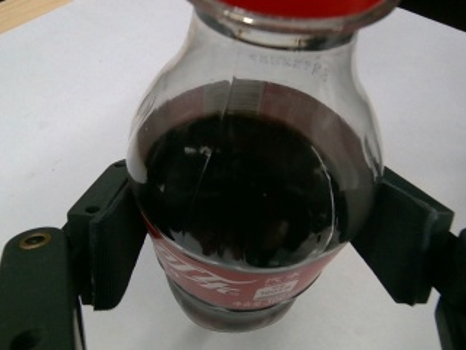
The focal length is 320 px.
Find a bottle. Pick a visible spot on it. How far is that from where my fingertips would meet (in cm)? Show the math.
Where the fingertips would meet: pixel (249, 180), depth ≈ 11.2 cm
Bottle: pixel (254, 158), depth ≈ 6.9 cm
Forward = object depth - fingertip depth = 6.9 - 11.2 = -4.3 cm
Right of the fingertips ≈ -0.3 cm
Down from the fingertips ≈ -0.6 cm
Total distance = sqrt(forward^2 + right^2 + down^2) = sqrt((-4.3)^2 + (-0.3)^2 + (-0.6)^2) = 4.4 cm
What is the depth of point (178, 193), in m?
0.073
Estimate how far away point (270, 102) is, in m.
0.067
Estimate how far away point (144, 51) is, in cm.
32.5
